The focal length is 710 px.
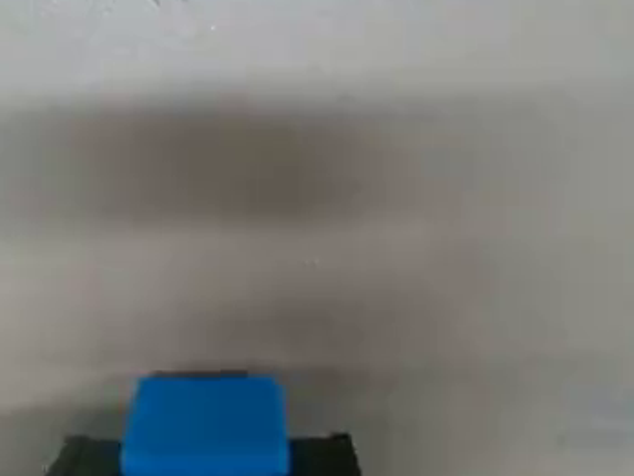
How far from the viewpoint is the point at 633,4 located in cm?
16.7

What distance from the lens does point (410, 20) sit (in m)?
0.162

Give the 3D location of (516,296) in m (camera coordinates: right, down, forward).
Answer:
(0.050, 0.015, 0.183)

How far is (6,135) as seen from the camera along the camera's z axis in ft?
0.516

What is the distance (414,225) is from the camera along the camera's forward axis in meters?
0.175

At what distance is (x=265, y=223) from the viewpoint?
17.0 centimetres

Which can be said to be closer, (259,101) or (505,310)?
(259,101)

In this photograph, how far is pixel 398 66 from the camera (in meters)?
0.164

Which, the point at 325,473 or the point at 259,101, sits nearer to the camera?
the point at 325,473

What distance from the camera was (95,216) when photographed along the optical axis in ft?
0.540

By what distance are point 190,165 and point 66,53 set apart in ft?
0.122

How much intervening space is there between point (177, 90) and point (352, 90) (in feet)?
0.132

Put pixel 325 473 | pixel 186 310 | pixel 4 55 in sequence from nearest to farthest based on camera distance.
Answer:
pixel 325 473 → pixel 4 55 → pixel 186 310

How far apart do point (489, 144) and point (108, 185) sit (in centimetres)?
9.1

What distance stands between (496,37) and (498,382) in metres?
0.087

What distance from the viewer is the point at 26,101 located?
0.156 metres

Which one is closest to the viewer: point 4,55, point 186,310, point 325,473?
point 325,473

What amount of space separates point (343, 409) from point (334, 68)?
0.087 meters

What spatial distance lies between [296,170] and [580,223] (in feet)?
0.236

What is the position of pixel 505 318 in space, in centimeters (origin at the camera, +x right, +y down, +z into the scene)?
(4.8, 2.0, 18.4)

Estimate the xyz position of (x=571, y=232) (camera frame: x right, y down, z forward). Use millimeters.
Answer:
(63, -1, 180)

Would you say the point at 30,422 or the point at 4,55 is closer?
the point at 4,55

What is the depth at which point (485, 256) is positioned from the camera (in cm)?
17.9
